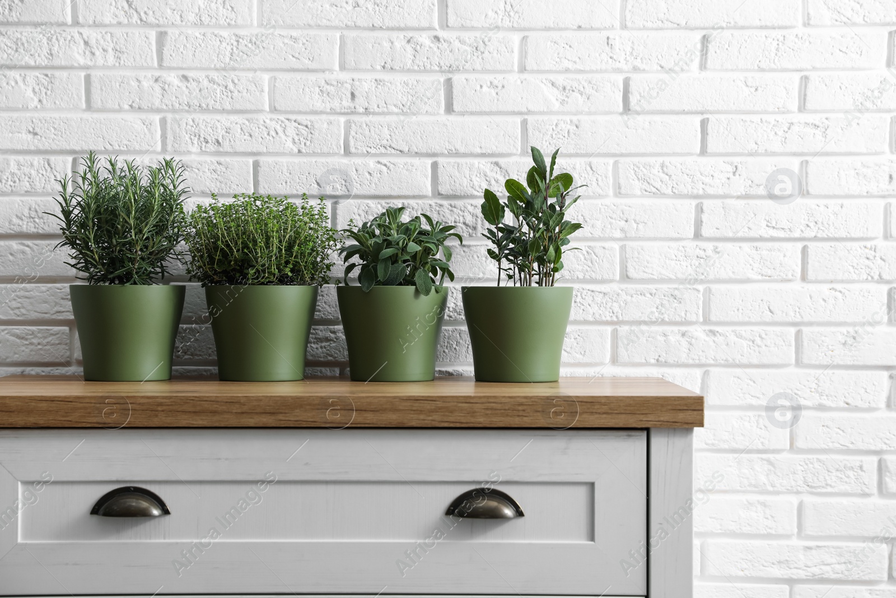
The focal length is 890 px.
Question: Camera-to-brick at [797, 134] range?
Answer: Approx. 1135 millimeters.

Question: Can you estimate how wide the green ceramic pot at [126, 329] actually is?
Answer: Approx. 110 millimeters.

Question: What width must the gripper clear to close on the potted herb plant at [526, 276]?
Answer: Approx. 120 millimeters.

Question: what length is the potted herb plant at [526, 276]
Answer: Approx. 255 millimeters.

Question: I'm curious how long the brick at [797, 134] is.
Answer: Approx. 230 millimeters.

Question: how far away is the potted herb plant at [526, 276] from the camera in this shot
Answer: Approx. 1035 millimeters.

